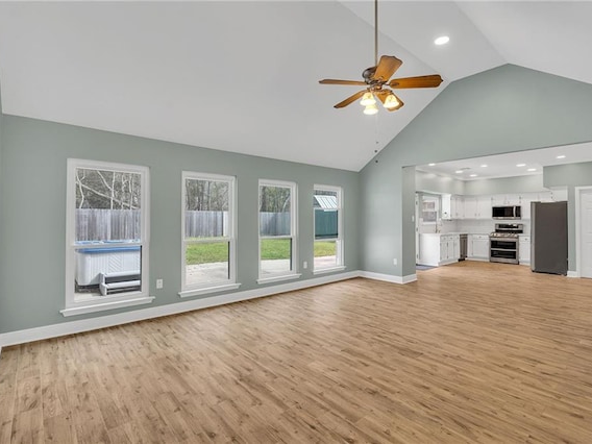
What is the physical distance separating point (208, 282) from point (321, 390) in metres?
3.05

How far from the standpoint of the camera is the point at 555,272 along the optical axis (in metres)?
7.09

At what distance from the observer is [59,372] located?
278 cm

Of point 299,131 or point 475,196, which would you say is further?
point 475,196

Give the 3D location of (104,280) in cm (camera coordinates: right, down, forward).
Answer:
(-250, 77, 407)

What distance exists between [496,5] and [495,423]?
360 cm

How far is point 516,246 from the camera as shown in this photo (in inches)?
344

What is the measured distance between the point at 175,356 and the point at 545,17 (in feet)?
15.5

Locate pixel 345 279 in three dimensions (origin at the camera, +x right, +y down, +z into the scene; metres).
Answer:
(1.14, 1.31, 6.81)

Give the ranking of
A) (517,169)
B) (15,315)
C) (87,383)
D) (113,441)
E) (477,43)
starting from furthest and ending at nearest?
(517,169)
(477,43)
(15,315)
(87,383)
(113,441)

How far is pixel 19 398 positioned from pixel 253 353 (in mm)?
1818

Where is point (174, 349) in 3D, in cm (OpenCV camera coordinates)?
(-127, 134, 321)

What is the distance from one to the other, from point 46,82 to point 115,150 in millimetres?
990

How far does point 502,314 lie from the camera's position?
13.8 ft

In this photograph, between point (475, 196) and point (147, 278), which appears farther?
point (475, 196)

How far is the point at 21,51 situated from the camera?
292 cm

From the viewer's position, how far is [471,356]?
2898 mm

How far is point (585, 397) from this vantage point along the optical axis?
2.18m

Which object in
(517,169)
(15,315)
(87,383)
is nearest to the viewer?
(87,383)

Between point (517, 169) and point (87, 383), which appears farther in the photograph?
point (517, 169)

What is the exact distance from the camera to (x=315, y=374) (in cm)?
263

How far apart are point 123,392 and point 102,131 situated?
10.3 feet

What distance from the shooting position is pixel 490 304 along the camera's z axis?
4677mm
